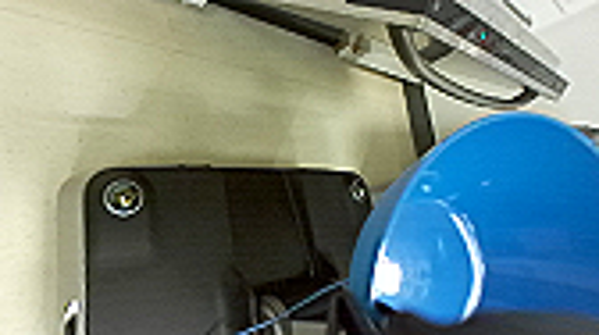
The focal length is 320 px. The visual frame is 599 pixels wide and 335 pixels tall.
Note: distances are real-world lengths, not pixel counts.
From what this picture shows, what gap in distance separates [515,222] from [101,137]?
32.98 inches

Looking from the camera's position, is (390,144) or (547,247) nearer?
(547,247)

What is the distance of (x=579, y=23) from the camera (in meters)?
1.109

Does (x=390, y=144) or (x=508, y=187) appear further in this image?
(x=390, y=144)

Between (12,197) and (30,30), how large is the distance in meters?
0.386

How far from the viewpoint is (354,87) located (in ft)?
4.615

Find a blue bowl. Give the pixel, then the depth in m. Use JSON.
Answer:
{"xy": [500, 222], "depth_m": 0.194}

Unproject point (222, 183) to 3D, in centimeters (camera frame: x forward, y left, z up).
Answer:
(60.4, 14.3, -3.0)

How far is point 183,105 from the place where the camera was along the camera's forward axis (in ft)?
2.974

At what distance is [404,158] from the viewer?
1.515 metres

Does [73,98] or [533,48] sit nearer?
[533,48]

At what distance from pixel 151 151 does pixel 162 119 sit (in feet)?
0.311

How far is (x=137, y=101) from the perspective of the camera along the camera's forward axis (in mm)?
835

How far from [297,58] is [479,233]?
1129mm

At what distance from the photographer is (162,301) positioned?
49.0 cm

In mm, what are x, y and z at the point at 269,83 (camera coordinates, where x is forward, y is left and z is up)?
(1110, 103, 289)

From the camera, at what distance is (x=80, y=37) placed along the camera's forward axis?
789 mm

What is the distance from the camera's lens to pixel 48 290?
64.5cm
